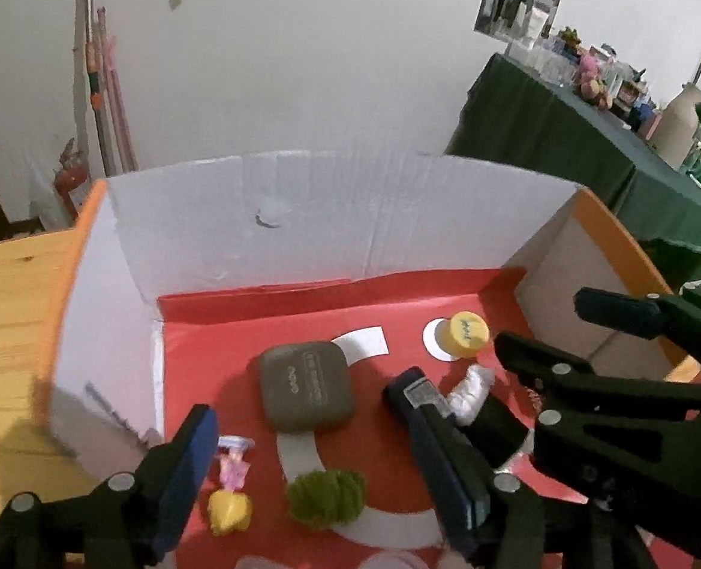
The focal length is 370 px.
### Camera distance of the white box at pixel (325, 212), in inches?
Roughly 7 in.

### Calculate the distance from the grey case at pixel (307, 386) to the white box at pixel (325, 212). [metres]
Roughly 0.09 m.

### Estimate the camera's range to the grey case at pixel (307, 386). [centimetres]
Roughly 18 cm.

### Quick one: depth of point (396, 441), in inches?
Roughly 7 in.

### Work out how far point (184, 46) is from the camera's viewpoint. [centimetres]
Roughly 81 cm.

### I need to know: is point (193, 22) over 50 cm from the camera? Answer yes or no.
Yes.

